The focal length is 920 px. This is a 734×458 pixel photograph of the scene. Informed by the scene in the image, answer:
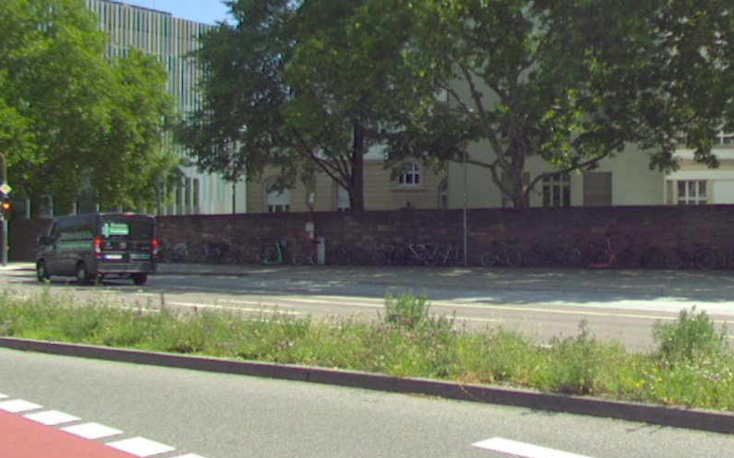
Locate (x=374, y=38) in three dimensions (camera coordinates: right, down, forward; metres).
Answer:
(0.29, -6.13, 30.32)

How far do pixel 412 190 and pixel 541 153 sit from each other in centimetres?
2113

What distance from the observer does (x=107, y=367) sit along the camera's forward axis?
9.91m

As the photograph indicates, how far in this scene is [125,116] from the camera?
54.1 meters

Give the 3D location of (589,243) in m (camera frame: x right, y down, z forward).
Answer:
(8.01, 0.51, 32.26)

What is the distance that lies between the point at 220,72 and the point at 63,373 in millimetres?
27405

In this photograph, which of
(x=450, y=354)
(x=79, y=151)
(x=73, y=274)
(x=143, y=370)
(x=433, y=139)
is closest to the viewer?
(x=450, y=354)

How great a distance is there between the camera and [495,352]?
26.1 feet

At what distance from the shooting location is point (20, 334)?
11.9 meters

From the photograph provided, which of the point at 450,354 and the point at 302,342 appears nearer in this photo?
the point at 450,354

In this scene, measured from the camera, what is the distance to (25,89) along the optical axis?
174 feet

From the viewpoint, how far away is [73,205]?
188ft

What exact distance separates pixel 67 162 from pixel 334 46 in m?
32.7

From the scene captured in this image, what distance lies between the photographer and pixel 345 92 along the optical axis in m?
31.0

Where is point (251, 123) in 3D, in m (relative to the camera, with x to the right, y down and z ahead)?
(-4.26, -3.90, 35.43)

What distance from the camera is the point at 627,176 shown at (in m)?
43.0

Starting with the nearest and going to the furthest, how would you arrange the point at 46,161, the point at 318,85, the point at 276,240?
1. the point at 318,85
2. the point at 276,240
3. the point at 46,161

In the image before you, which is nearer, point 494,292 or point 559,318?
point 559,318

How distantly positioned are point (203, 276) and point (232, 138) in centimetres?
574

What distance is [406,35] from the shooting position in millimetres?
28813

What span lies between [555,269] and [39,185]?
35.2 metres

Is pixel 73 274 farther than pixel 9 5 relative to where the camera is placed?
No

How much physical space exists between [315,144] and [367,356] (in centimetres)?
2947
